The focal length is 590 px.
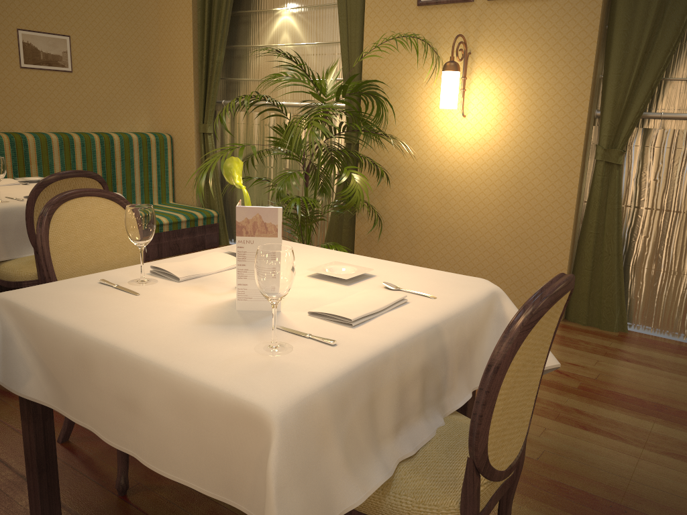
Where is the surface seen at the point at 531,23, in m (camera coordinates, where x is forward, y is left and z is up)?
(3.69, -1.17, 1.45)

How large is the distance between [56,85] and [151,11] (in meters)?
1.22

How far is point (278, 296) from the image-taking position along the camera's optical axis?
4.10 ft

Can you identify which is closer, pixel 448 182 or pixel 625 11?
pixel 625 11

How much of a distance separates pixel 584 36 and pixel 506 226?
125 cm

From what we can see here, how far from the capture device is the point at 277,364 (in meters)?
1.22

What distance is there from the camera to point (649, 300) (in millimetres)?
3727

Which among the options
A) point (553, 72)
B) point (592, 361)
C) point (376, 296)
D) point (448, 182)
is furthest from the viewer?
point (448, 182)

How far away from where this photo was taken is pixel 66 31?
16.2ft

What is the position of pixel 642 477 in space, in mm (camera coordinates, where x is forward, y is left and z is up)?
(2201, -1106, -813)

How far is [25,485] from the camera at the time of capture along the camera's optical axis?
6.61 feet

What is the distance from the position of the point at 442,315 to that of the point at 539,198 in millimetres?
2517

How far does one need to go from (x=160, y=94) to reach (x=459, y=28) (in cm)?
314

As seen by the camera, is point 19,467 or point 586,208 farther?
point 586,208

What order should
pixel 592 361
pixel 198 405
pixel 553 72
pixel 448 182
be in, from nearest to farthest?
1. pixel 198 405
2. pixel 592 361
3. pixel 553 72
4. pixel 448 182

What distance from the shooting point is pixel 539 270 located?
3922mm

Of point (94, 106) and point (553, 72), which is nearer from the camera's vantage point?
point (553, 72)

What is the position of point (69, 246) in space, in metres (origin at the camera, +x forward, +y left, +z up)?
(2.15, 0.99, 0.04)

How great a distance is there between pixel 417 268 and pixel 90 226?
123cm

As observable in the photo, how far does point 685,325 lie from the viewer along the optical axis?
3625 mm

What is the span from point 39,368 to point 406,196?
323 centimetres

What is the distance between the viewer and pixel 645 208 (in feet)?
12.0

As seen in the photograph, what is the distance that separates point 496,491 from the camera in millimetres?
1372
